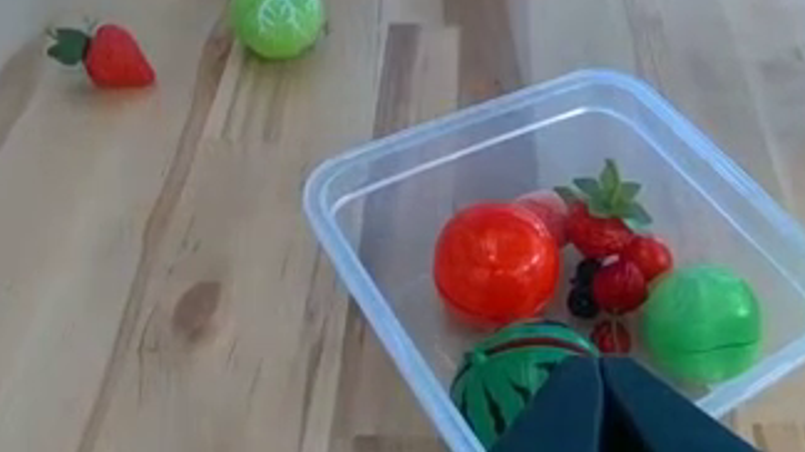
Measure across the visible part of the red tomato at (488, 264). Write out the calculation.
Physical size ≈ 5.6 cm
Opposite edges: (433, 264), (560, 264)
Size in pixels = 560 − 433 = 127 px
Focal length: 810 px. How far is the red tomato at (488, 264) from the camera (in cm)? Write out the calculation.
Distance from the camera = focal length × physical size / size in pixels = 810 × 5.6 / 127 = 35.7 cm
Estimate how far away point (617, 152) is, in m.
0.429
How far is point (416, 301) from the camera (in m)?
0.381
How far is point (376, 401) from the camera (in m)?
0.351
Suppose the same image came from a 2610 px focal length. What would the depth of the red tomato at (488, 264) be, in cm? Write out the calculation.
Distance from the camera = focal length × physical size / size in pixels = 2610 × 5.6 / 127 = 115.1 cm
